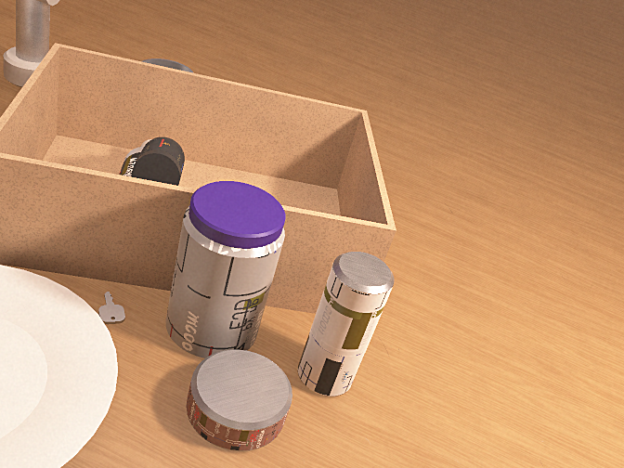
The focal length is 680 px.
The range offset of the key near (111, 311) beyond the can near (239, 400) is 3.5 inches.
The estimated depth of the jar near (224, 267) from the camera is 21.7 inches.
From where the picture was taken, pixel (454, 311) is about 30.3 inches away.
